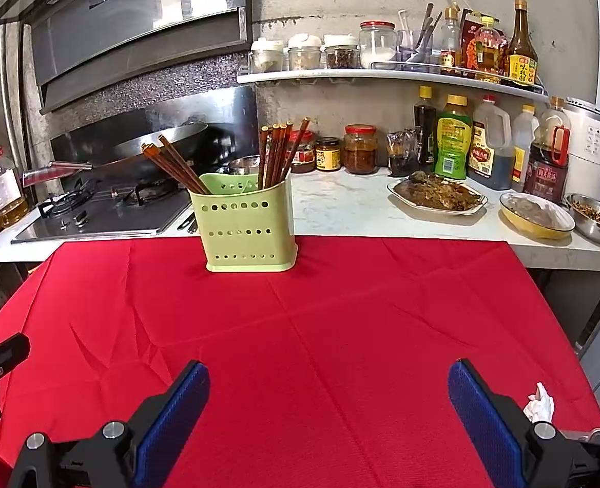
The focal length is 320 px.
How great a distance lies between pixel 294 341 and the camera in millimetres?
349

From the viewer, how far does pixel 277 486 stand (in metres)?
0.205

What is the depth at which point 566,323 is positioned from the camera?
0.735 metres

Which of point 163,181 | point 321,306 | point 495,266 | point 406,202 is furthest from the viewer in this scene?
point 163,181

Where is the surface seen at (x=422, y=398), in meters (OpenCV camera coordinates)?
(0.119, 0.150, 0.265)

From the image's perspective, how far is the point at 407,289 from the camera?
1.341 ft

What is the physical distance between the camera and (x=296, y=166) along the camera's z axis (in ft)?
2.835

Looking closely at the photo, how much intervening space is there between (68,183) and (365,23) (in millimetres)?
1258

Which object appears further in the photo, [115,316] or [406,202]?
[406,202]

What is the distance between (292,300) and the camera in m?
0.410

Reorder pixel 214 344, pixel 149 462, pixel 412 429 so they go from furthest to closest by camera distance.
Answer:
1. pixel 214 344
2. pixel 412 429
3. pixel 149 462

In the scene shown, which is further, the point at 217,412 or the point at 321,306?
the point at 321,306

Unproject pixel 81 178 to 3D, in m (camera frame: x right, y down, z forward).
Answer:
(-0.865, -0.280, 1.015)

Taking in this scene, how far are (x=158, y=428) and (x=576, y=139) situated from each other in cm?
90.3

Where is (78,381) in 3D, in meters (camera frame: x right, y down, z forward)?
(-0.287, 0.162, 0.301)

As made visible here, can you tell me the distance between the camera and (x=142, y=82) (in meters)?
0.853

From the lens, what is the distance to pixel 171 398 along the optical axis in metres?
0.083

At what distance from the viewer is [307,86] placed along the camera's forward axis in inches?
32.15

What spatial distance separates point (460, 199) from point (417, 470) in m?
0.544

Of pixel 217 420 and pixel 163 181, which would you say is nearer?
pixel 217 420

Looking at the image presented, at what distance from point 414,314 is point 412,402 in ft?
0.426

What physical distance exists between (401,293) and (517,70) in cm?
67.9

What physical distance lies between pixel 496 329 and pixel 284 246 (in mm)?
312
